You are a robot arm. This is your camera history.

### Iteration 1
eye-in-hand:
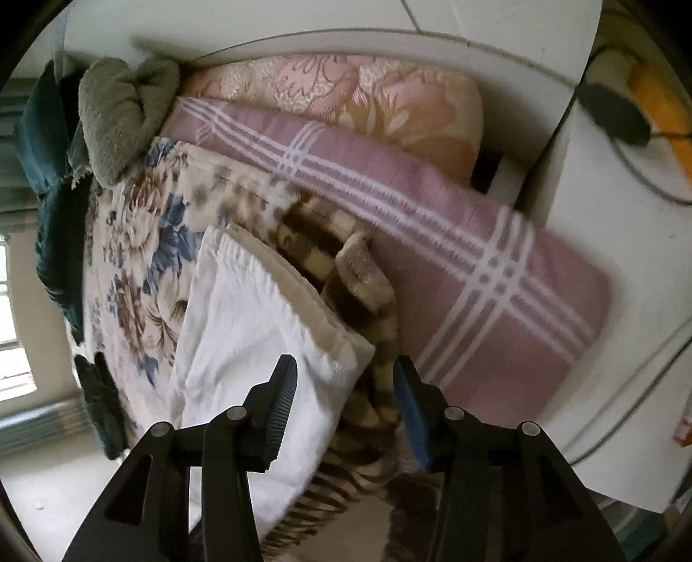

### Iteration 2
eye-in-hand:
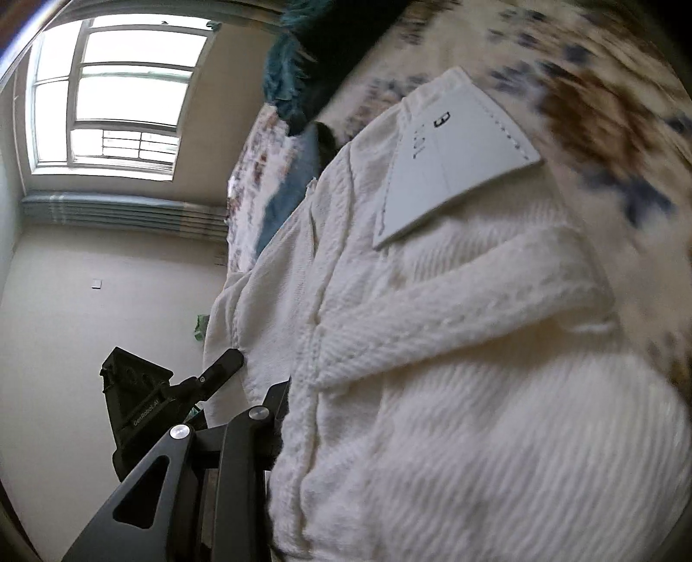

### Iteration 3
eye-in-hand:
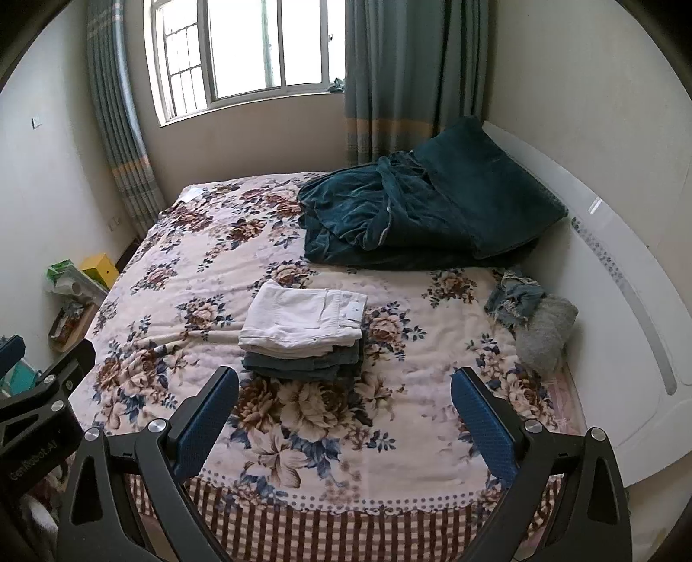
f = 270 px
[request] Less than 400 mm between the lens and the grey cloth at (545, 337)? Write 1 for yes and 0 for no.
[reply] 0
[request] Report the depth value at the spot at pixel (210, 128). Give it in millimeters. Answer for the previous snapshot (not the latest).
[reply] 1402 mm
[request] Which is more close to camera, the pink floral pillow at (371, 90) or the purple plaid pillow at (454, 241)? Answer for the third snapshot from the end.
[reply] the purple plaid pillow
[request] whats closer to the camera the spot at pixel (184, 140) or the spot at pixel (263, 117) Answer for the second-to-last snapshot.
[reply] the spot at pixel (263, 117)
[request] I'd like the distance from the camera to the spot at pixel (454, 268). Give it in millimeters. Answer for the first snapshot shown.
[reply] 134 mm
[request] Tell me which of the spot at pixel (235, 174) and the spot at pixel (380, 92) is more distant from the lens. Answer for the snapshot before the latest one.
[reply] the spot at pixel (235, 174)
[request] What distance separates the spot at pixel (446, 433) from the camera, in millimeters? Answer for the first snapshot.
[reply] 69 mm
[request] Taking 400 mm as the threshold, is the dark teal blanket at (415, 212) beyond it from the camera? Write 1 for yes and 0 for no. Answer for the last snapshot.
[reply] 1
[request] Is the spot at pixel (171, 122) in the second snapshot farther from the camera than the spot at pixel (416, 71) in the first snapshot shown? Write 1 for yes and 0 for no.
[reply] 1
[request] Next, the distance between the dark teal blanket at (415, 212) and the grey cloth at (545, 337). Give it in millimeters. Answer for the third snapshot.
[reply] 609 mm
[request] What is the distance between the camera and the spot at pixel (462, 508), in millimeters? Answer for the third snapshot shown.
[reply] 420 mm
